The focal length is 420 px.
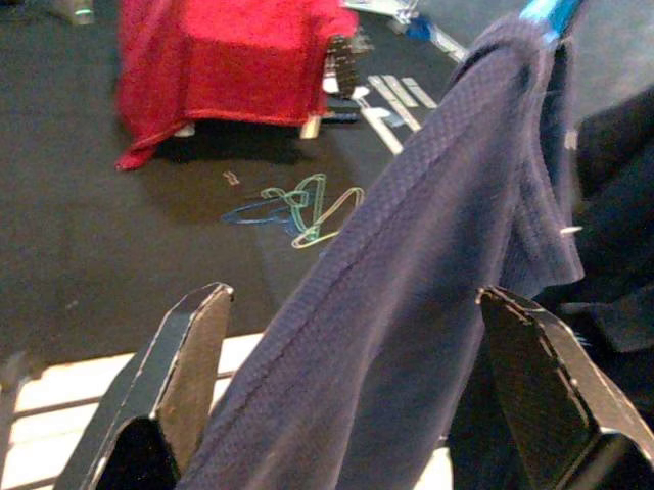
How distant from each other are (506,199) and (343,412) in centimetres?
6.5

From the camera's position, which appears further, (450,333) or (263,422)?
(450,333)

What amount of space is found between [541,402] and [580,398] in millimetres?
11

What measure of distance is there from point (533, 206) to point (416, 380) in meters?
0.064

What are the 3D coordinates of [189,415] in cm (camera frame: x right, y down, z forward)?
(-2.4, 3.0, 7.3)

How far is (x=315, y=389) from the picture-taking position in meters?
0.077

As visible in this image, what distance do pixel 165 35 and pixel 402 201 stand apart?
1.115m

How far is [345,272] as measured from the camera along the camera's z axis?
0.072 metres

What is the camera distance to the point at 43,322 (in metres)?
0.791

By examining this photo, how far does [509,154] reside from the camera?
0.314ft

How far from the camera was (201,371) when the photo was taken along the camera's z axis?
79 millimetres

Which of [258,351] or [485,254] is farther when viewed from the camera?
[485,254]

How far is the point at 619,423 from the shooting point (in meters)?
0.063

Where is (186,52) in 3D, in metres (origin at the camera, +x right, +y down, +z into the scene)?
(-0.325, -0.446, 0.960)

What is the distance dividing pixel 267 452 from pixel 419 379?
0.070 m

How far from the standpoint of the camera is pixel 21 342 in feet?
2.507

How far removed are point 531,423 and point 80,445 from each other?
0.078 meters

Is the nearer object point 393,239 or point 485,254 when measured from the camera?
point 393,239

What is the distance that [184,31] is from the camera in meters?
0.933

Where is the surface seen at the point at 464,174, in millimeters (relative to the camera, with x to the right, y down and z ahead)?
(29, -15, 89)

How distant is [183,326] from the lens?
0.256 ft
